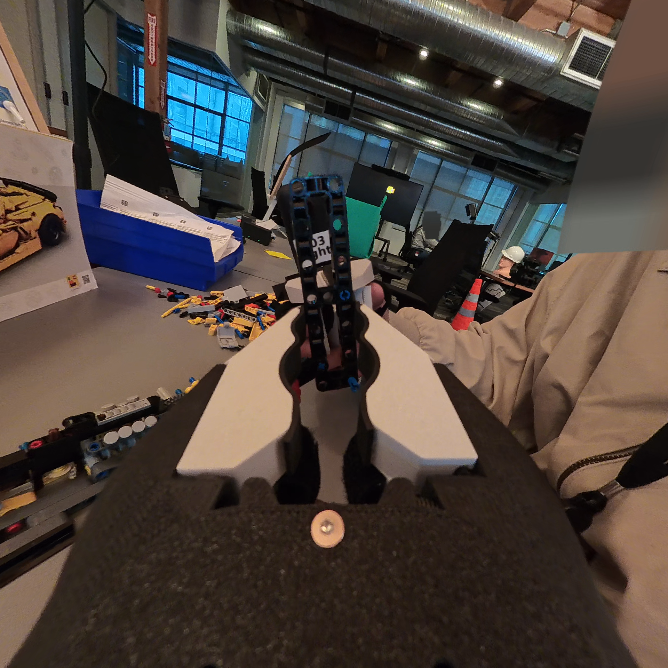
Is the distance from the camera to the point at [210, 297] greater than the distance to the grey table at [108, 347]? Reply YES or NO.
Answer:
YES
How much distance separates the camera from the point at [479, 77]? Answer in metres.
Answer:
3.878
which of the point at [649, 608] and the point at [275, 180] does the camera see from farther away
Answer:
point at [275, 180]
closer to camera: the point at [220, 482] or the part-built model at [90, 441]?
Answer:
point at [220, 482]
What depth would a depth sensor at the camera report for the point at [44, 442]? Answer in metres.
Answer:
0.167
